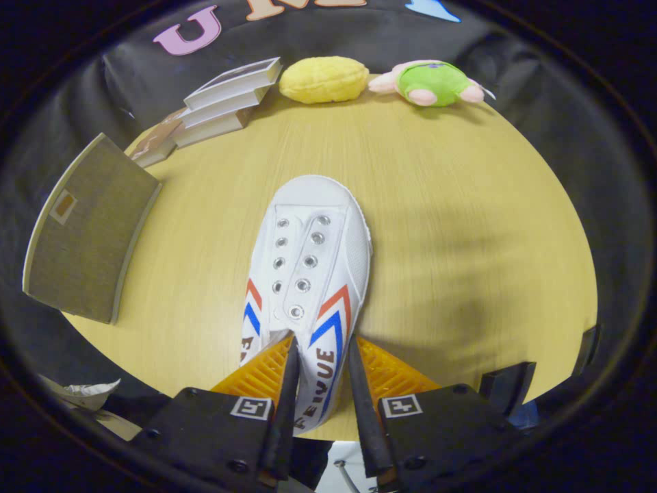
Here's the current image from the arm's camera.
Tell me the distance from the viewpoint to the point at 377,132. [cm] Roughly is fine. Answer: 27 centimetres
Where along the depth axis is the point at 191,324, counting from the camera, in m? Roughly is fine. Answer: 0.19 metres
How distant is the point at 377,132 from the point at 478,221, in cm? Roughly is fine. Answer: 19 centimetres
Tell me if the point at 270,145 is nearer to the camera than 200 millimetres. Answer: Nope
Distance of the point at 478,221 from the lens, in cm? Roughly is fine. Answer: 19 centimetres
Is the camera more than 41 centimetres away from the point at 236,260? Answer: Nope
